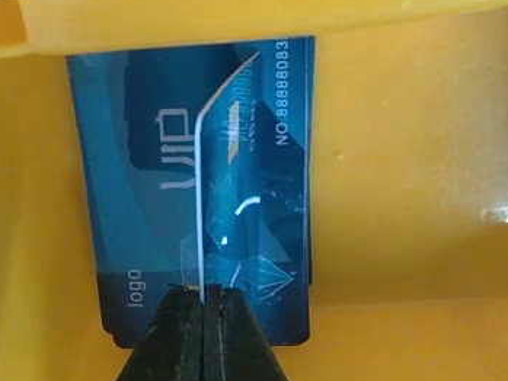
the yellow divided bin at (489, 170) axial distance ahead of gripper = 0.065 meters
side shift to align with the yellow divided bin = 0.079 meters right
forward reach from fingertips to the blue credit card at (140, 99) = 0.047 meters
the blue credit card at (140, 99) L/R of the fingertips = left
